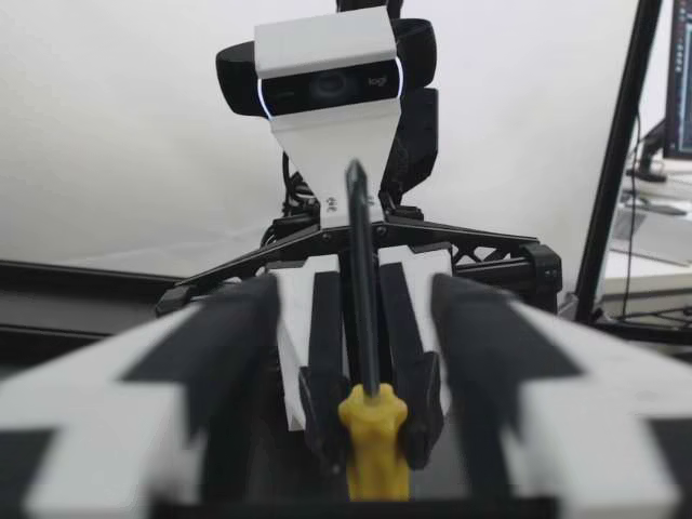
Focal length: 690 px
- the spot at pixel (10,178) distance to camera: 77.7 centimetres.
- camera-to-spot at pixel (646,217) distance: 138.2 centimetres.
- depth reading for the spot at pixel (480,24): 77.7 centimetres.
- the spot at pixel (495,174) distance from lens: 82.9 centimetres.
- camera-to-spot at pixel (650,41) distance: 73.8 centimetres.
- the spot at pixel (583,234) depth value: 83.0 centimetres.
